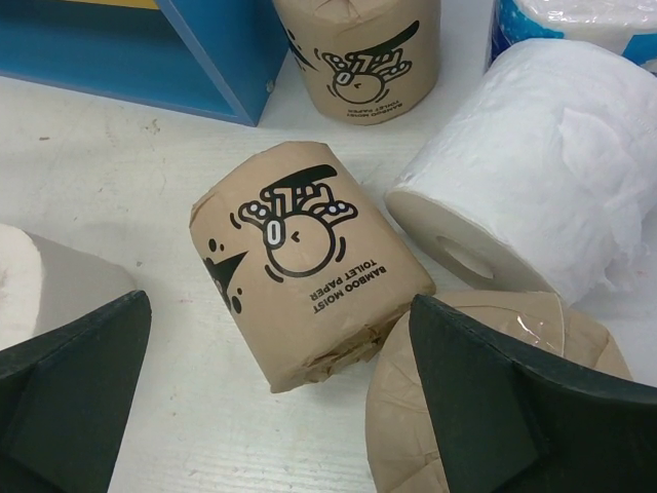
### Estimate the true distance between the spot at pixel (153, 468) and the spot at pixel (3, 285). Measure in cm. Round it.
16

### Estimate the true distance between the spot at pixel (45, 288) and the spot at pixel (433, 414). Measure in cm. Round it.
23

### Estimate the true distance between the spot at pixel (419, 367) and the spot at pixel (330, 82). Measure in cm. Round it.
22

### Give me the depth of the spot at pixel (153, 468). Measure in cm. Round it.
31

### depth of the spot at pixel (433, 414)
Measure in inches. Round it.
5

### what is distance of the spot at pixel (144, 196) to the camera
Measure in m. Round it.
0.37

